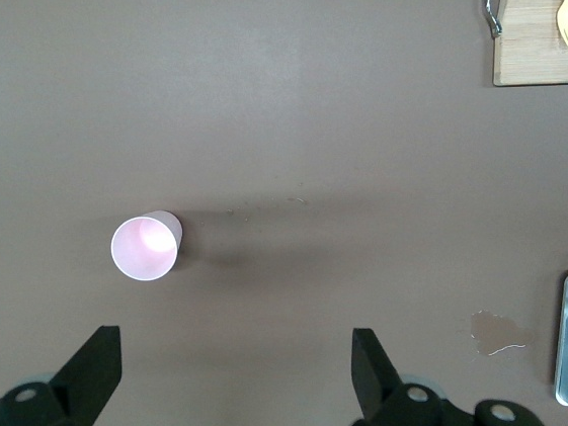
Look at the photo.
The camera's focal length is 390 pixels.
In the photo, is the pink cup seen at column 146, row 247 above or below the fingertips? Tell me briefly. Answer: In the photo, the pink cup seen at column 146, row 247 is above the fingertips.
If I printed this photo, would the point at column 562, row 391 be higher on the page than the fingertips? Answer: No.
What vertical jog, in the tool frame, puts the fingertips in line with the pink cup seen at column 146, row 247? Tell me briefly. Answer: Shift 1.9 in down.
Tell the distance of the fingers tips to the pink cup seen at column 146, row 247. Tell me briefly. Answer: Distance is 15.5 in.
